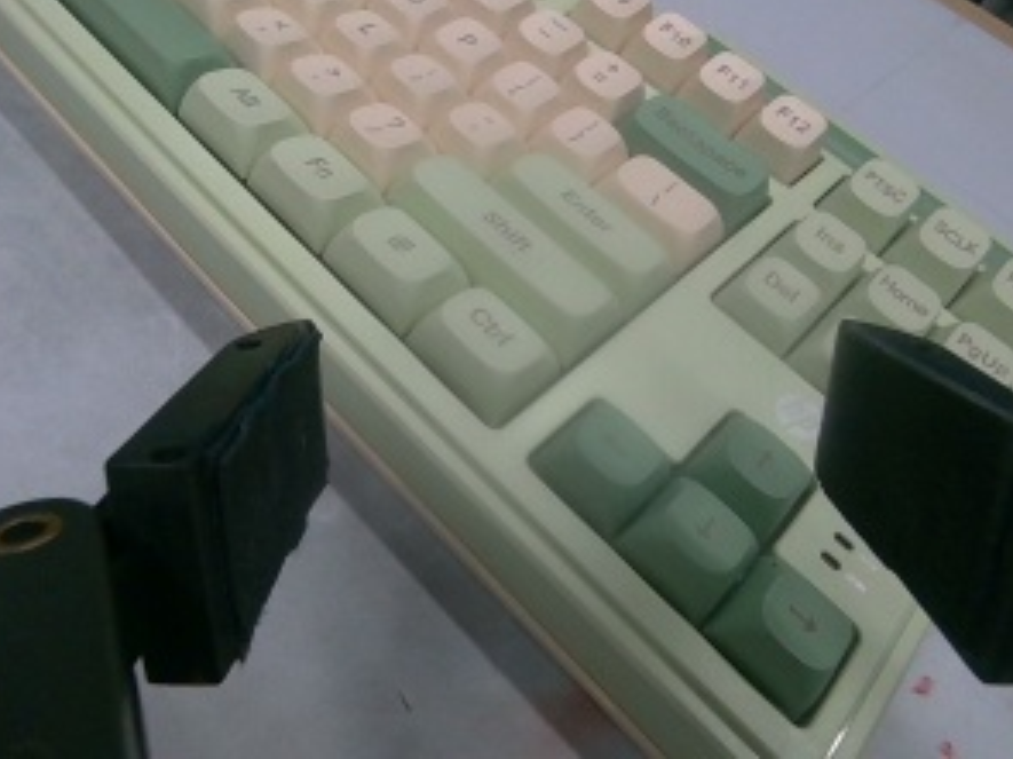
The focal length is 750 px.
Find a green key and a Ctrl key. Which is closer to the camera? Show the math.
Green key: pixel (163, 46), depth ≈ 15.2 cm
Ctrl key: pixel (472, 338), depth ≈ 12.8 cm
Compare the depths: 12.8 < 15.2
Closer: Ctrl key
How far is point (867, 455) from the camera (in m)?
0.089
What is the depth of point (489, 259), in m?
0.140
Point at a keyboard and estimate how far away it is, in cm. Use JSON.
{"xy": [461, 163], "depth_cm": 15.7}
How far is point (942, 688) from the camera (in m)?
0.144
